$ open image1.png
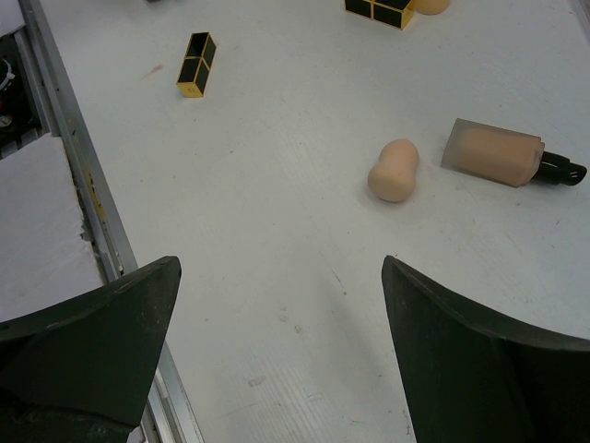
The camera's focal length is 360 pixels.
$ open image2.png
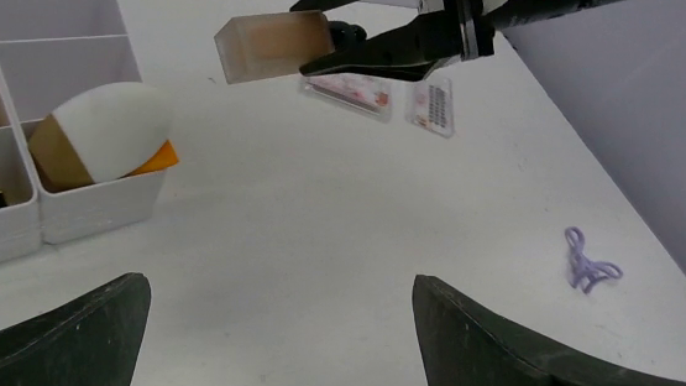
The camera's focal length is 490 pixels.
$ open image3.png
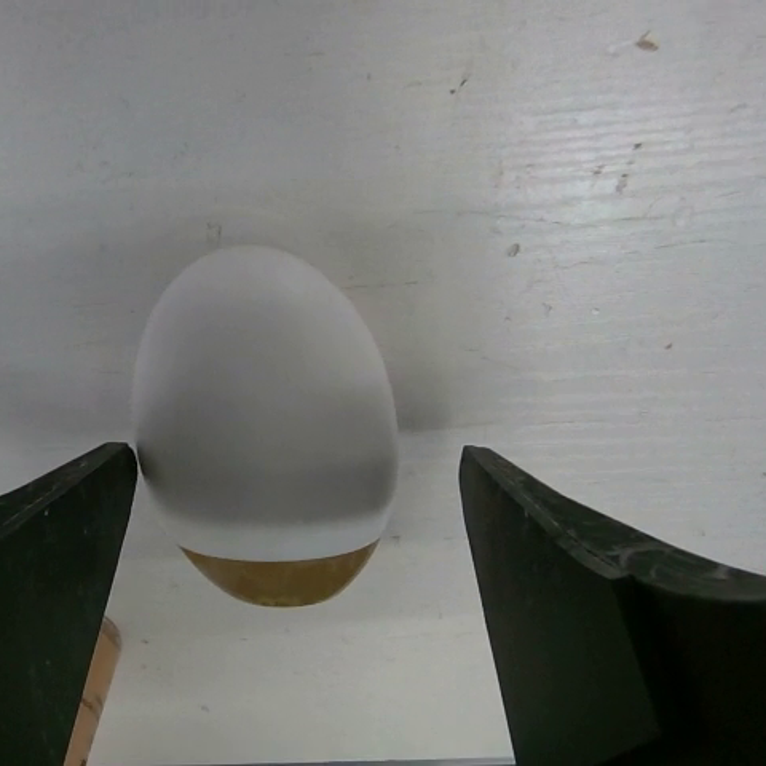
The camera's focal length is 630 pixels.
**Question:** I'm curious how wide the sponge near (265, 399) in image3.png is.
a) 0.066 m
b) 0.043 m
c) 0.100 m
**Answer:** a)

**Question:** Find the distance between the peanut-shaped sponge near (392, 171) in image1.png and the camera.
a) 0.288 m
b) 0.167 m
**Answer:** a)

